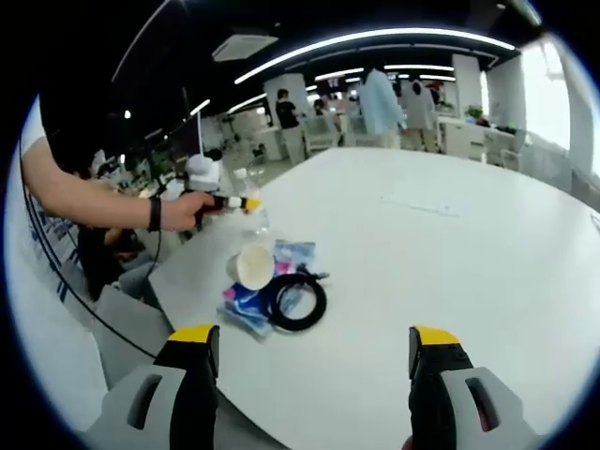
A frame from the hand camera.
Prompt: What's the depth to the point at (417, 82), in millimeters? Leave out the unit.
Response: 1696

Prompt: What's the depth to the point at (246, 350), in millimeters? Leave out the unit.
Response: 265

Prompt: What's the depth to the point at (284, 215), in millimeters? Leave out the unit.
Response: 580

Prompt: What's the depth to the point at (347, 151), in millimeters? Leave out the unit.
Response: 1035

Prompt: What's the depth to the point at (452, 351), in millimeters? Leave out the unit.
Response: 64

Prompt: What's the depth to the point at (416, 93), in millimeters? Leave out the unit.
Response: 1791

